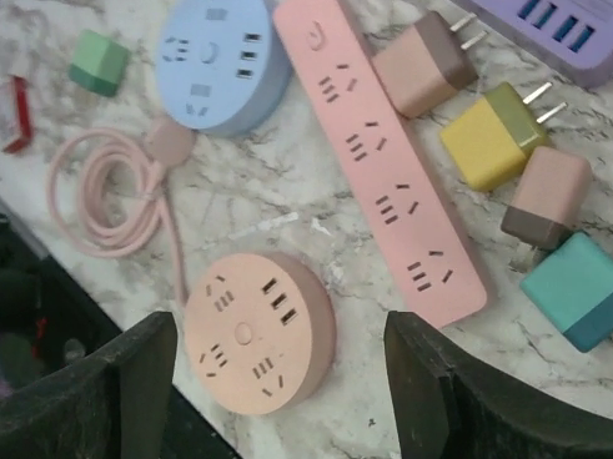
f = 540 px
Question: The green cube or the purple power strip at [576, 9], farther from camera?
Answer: green cube

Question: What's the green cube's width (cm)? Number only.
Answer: 4.5

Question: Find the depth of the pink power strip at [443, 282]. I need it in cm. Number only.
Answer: 29.1

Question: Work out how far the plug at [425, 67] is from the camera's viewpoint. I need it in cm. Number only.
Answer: 30.0

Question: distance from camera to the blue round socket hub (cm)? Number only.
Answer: 37.5

